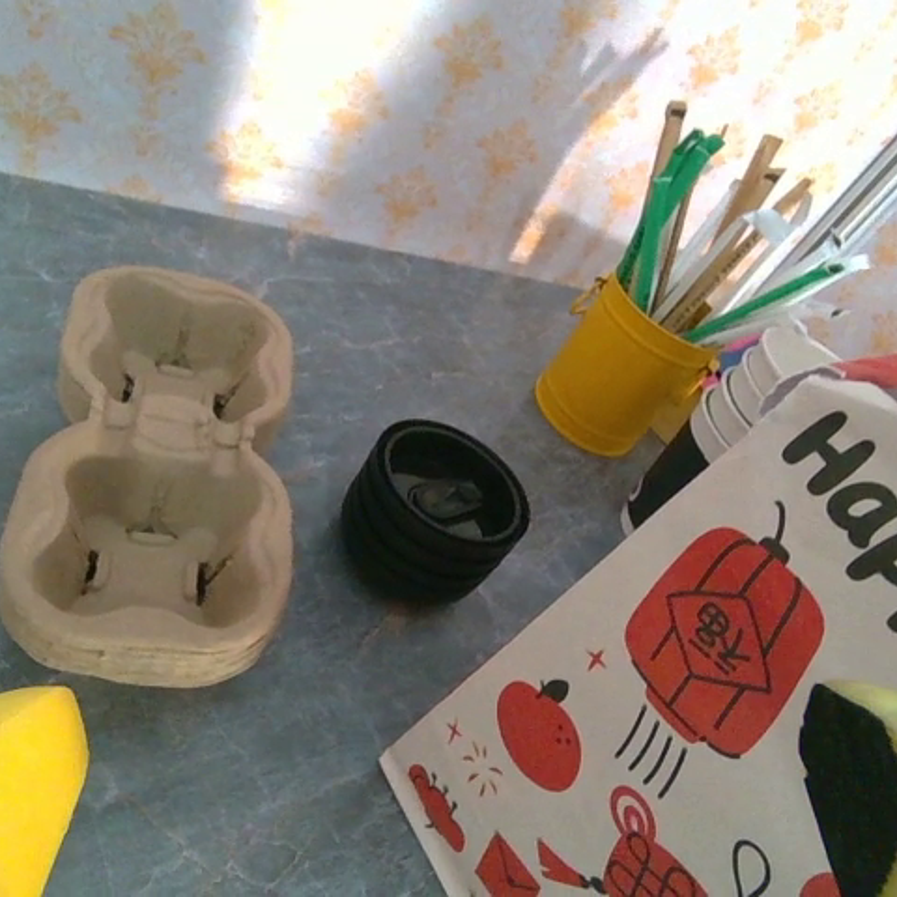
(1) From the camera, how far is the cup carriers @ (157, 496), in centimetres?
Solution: 32.1 cm.
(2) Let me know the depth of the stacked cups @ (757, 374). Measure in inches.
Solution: 16.2 in.
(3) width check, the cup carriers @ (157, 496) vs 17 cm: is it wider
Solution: No.
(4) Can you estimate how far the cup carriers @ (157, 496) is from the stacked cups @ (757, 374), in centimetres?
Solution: 32.4 cm.
